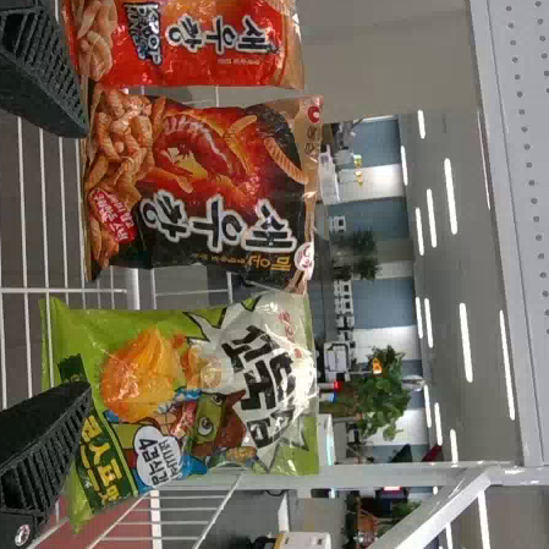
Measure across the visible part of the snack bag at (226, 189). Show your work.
Physical size ≈ 19.1 cm
Opposite edges: (85, 181), (315, 195)
Size in pixels = sqrt((315 - 85)^2 + (195 - 181)^2) = 230 px
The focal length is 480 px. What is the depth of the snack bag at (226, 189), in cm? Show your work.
Depth = focal length * physical size / size in pixels = 480 * 19.1 / 230 = 39.9 cm
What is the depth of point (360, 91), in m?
1.90
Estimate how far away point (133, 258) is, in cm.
41.9
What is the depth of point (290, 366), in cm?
40.5
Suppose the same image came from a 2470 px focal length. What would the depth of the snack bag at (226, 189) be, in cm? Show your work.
Depth = focal length * physical size / size in pixels = 2470 * 19.1 / 230 = 205.1 cm
